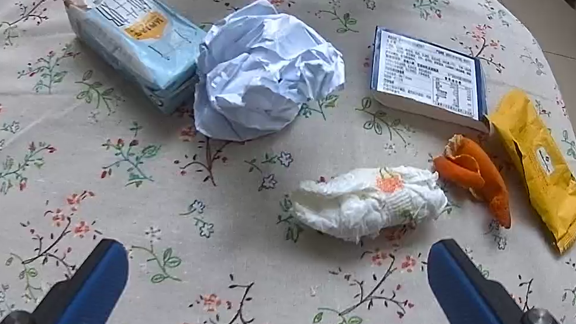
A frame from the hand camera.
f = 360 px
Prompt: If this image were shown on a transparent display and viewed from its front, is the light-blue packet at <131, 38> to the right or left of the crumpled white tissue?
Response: left

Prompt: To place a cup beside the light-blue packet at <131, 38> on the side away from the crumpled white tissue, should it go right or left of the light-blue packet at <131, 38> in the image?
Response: left

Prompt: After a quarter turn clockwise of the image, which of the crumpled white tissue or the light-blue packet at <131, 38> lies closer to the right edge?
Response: the light-blue packet

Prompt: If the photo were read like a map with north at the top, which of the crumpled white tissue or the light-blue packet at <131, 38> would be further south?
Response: the crumpled white tissue

